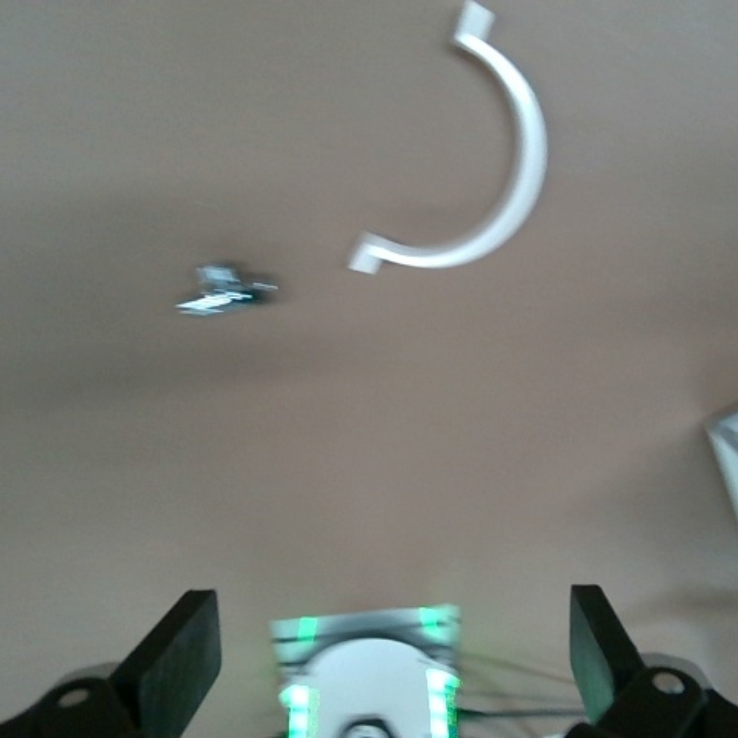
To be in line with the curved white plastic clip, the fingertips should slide 36mm to the left.
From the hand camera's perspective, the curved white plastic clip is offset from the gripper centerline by 131mm up.
